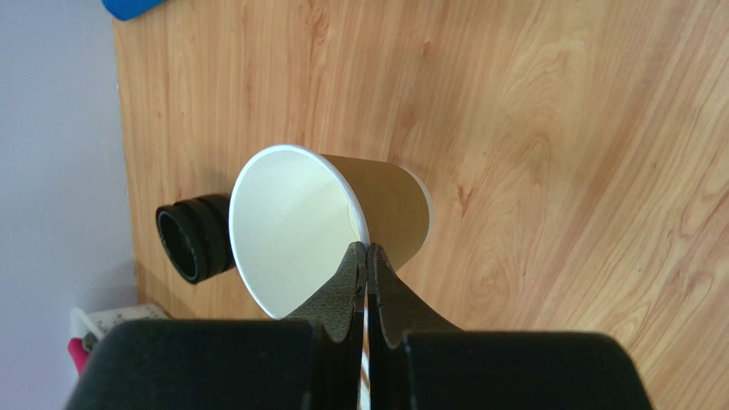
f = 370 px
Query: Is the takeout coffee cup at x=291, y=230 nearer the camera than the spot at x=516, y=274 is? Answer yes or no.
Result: Yes.
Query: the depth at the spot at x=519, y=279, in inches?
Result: 10.7
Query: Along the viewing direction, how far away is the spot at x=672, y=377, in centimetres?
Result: 23.3
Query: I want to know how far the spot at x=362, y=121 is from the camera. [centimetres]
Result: 30.8
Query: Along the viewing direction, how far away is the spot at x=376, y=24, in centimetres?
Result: 28.0
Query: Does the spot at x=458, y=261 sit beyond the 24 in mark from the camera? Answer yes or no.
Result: No.
